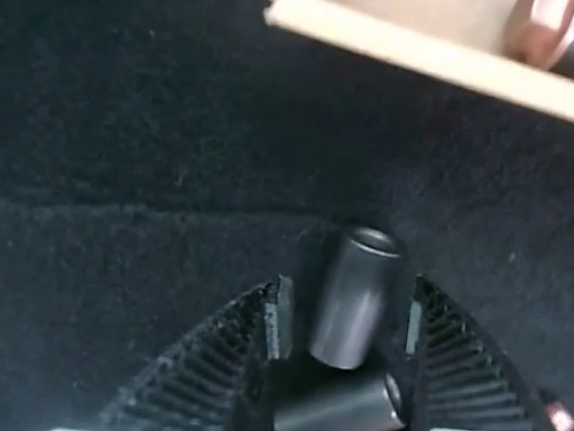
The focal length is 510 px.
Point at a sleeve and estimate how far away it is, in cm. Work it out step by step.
Position in the image: (354, 278)
Opposite edges: (329, 364), (377, 230)
Apparent size = sqrt((377 - 329)^2 + (364 - 230)^2) = 142 px
Physical size: about 3.8 cm
Distance from the camera = focal length * physical size / apparent size = 510 * 3.8 / 142 = 13.6 cm
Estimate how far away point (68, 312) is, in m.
0.174
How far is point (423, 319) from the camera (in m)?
0.112
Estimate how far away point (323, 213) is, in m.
0.149
